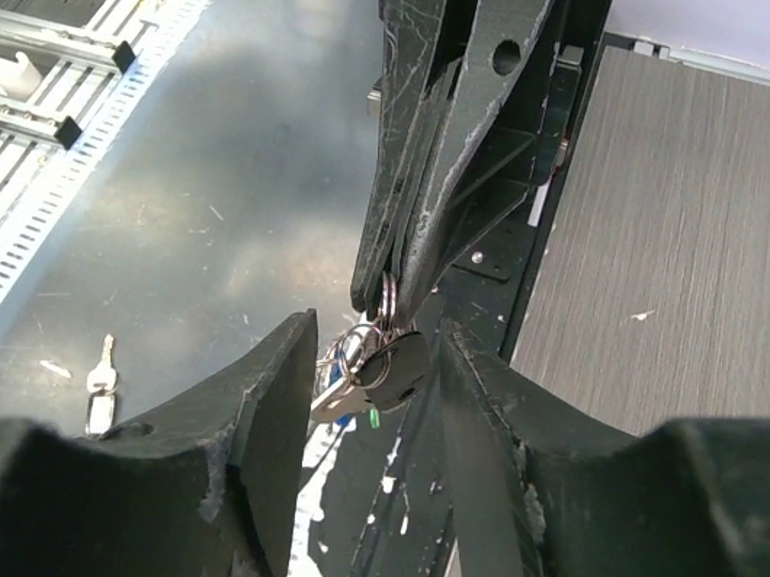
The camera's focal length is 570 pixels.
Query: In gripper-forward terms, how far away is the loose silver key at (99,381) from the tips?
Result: about 15.8 centimeters
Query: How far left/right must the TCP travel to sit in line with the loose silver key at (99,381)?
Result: 25.4 centimeters left
